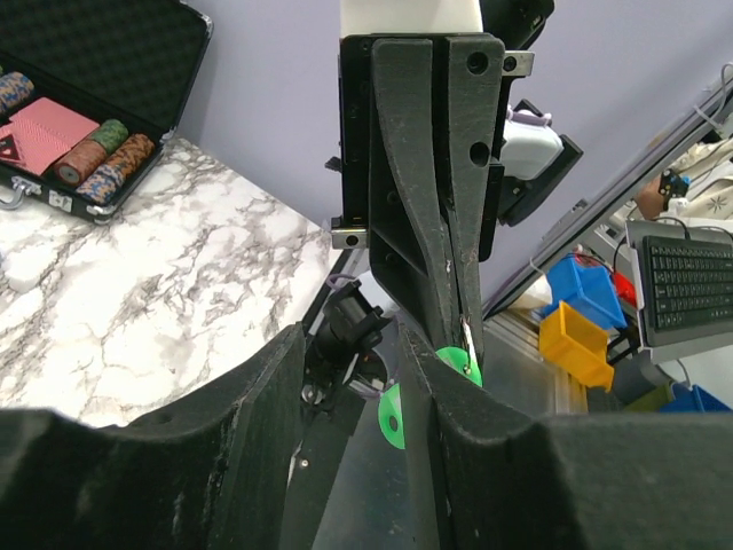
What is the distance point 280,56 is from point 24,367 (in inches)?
23.05

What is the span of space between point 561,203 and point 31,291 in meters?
0.784

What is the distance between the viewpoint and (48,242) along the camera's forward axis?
58.8 cm

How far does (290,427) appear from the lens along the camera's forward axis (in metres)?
0.122

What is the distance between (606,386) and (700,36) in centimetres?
67.9

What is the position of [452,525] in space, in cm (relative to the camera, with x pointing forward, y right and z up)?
(6.4, 1.2, -3.5)

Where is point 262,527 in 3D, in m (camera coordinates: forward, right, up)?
(0.092, -0.022, -0.051)

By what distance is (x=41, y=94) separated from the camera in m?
0.705

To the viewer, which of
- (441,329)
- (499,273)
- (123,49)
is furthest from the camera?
(499,273)

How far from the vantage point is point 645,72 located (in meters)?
0.621

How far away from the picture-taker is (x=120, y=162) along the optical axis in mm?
673

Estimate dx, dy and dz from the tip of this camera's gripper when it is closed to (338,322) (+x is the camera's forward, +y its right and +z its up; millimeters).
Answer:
(459, -36, -38)

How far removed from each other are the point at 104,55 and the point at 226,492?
0.858m

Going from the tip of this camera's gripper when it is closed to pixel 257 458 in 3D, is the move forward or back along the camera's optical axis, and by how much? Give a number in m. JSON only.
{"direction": "back", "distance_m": 0.062}

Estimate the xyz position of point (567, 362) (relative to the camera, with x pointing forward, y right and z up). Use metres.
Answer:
(0.966, 0.428, -0.178)

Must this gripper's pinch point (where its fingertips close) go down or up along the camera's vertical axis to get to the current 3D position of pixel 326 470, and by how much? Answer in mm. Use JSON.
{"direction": "down", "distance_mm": 228}

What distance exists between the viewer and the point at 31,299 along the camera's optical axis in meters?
0.533

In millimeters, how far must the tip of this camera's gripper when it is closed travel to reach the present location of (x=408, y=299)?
50

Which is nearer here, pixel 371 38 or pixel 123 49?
pixel 371 38

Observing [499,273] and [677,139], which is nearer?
[677,139]

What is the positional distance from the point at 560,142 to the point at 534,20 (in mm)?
265

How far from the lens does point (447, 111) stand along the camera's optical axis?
0.546ft

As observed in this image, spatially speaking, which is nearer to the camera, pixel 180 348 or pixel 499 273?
pixel 180 348

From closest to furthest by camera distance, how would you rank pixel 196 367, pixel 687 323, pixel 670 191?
1. pixel 196 367
2. pixel 687 323
3. pixel 670 191

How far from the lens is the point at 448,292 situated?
15.6 centimetres

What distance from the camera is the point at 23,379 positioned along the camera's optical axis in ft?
1.571
